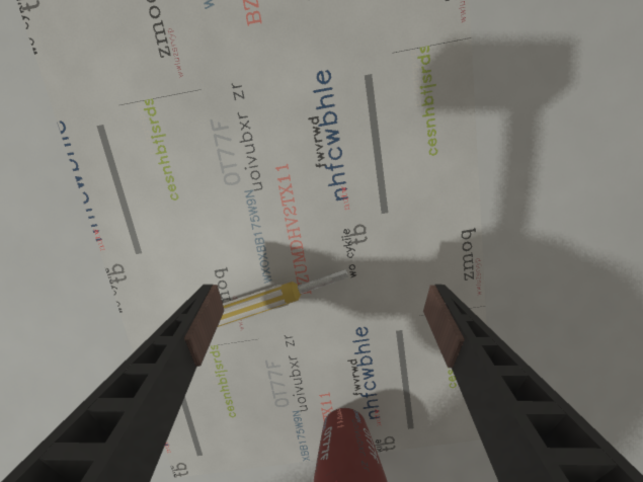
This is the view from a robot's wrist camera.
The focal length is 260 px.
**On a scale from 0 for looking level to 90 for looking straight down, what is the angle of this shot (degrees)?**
79°

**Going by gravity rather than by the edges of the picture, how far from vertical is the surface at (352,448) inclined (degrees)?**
8°

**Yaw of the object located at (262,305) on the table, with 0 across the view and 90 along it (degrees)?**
19°

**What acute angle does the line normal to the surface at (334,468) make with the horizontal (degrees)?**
7°

